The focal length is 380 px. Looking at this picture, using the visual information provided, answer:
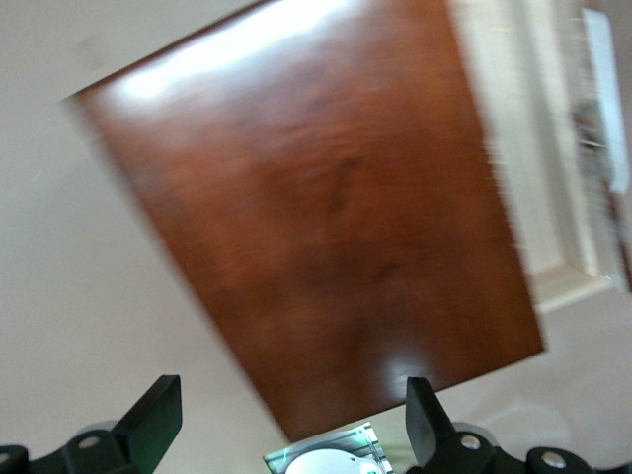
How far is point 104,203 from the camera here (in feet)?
1.613

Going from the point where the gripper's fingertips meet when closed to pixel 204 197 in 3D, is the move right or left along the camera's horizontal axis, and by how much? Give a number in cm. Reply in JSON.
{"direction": "left", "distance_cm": 7.3}

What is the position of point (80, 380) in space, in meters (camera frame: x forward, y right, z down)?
(0.587, -0.369, 0.216)

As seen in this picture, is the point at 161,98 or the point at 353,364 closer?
the point at 161,98

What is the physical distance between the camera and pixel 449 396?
0.617 m

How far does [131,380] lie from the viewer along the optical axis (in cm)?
58.9

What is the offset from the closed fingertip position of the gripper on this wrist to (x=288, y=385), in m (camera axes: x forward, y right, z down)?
(0.176, -0.017, 0.066)

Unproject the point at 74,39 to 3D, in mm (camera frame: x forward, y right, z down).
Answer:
(425, -274, -227)

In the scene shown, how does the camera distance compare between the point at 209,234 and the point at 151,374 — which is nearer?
the point at 209,234

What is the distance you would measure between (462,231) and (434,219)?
2.5 centimetres

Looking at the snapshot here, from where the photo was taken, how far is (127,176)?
0.272 m

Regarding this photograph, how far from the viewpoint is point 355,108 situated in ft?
0.851

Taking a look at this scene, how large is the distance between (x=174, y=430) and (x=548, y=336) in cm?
60.2

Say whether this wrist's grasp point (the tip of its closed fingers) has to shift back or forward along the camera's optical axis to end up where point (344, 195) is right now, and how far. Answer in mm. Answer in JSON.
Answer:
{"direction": "forward", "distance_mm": 116}

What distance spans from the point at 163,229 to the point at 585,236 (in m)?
0.534

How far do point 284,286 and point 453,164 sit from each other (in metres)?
0.157

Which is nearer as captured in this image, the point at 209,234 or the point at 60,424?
the point at 209,234

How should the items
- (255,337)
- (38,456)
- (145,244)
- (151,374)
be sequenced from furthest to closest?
1. (38,456)
2. (151,374)
3. (145,244)
4. (255,337)

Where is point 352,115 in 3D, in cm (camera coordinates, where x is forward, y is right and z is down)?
(26.1, 2.2, -8.6)

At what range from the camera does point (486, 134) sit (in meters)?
0.268

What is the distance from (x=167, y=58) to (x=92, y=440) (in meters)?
0.226

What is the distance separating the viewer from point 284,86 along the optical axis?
253 millimetres

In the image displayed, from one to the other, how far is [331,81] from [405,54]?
5.1 cm

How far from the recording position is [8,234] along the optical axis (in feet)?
1.649

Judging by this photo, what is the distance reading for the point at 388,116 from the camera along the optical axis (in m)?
0.262

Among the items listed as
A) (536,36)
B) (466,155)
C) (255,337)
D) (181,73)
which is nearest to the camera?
(181,73)

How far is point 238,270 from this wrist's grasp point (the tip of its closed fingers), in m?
0.150
